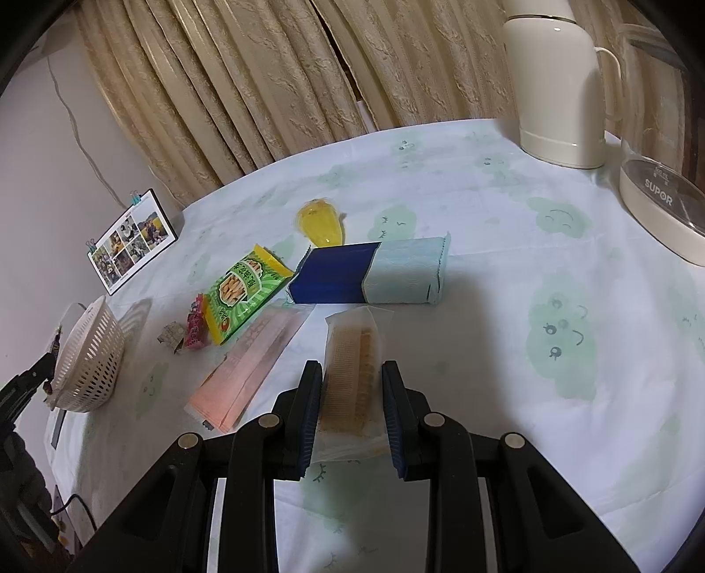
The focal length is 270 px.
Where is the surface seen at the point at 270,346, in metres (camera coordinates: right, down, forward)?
(-0.055, 0.032, 0.178)

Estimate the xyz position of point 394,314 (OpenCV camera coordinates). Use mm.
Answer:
(28, 9, 168)

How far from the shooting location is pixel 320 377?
11.3 centimetres

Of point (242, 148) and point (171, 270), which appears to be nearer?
point (171, 270)

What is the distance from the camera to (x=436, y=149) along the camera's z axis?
0.322 meters

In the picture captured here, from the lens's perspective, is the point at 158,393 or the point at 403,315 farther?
the point at 158,393

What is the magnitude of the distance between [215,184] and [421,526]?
1.241 meters

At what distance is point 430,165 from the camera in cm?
29.3

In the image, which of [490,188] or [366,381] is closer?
[366,381]

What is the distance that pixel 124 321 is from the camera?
35.4cm

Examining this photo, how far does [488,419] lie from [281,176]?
0.477 metres

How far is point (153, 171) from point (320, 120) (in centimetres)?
93.7

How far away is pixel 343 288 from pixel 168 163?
1.327 m

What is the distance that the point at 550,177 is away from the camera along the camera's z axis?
20.5 centimetres

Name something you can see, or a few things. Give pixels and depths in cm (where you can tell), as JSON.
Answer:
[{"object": "basket", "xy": [91, 357]}, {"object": "yellow jelly cup", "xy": [321, 223], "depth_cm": 23.7}, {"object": "cream thermos", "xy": [555, 84]}, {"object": "green snack bag", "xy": [243, 293], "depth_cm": 22.9}, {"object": "small pink candy", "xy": [196, 323], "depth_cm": 22.4}, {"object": "pink flat packet", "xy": [248, 363], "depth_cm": 17.2}]

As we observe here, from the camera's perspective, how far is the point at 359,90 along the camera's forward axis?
65.3 cm

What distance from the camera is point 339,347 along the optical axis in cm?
12.2

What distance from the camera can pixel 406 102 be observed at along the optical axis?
1.957 feet
